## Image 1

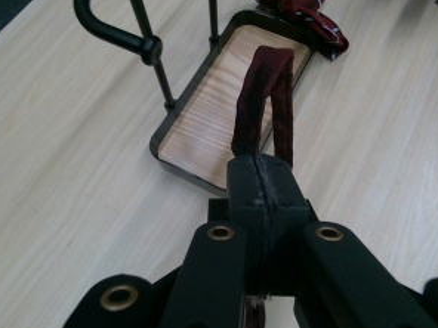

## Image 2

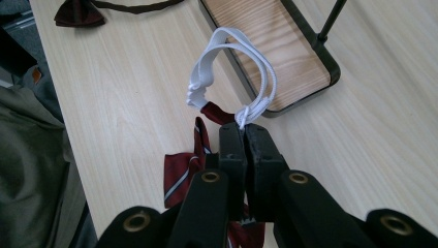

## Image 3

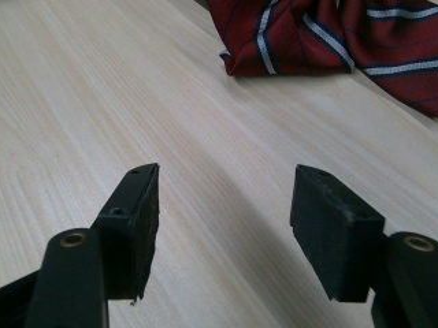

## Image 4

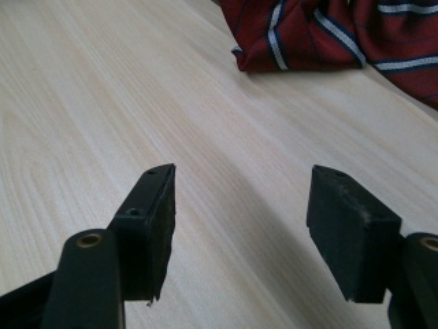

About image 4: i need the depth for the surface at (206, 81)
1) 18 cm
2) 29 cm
1
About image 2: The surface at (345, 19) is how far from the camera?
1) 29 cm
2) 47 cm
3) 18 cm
1
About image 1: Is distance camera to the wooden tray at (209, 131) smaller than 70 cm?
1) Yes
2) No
1
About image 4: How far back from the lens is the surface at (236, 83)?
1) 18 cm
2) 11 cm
1
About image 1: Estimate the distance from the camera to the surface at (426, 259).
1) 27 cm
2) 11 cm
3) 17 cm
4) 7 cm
1
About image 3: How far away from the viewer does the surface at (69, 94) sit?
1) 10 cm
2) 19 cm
2
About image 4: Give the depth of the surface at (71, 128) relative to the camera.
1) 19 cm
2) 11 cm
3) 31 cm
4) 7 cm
1
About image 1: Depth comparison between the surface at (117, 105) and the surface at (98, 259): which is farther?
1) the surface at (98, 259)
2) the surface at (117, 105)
2
